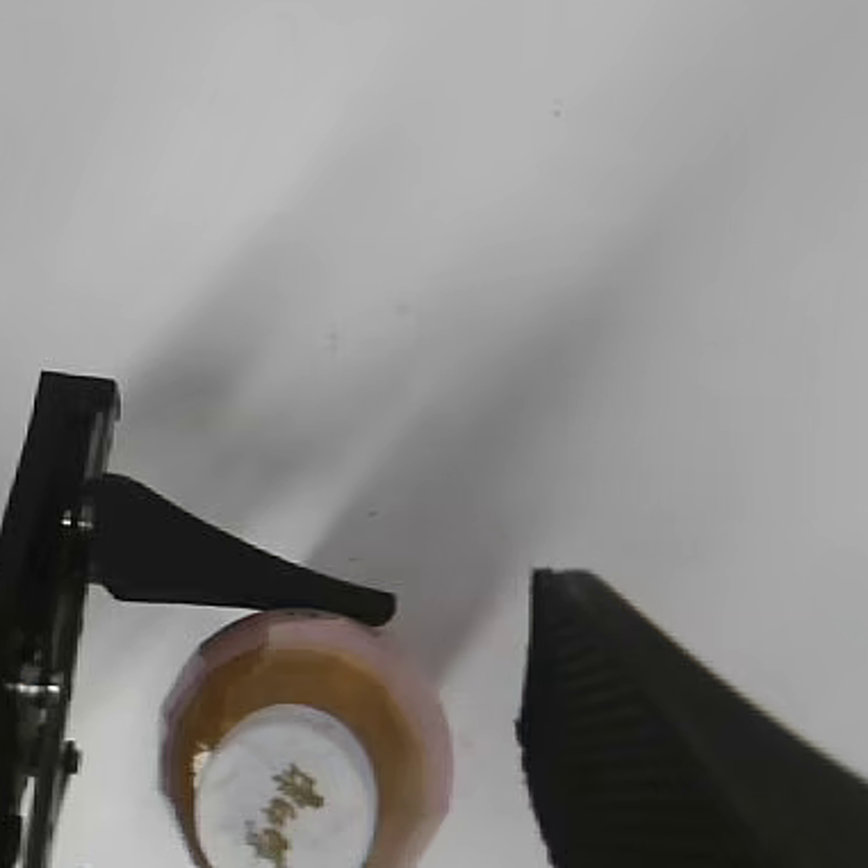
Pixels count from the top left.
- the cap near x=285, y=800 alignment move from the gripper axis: Right by 0.003 meters and down by 0.057 meters.
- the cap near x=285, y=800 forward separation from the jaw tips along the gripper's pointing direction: 0.040 meters.
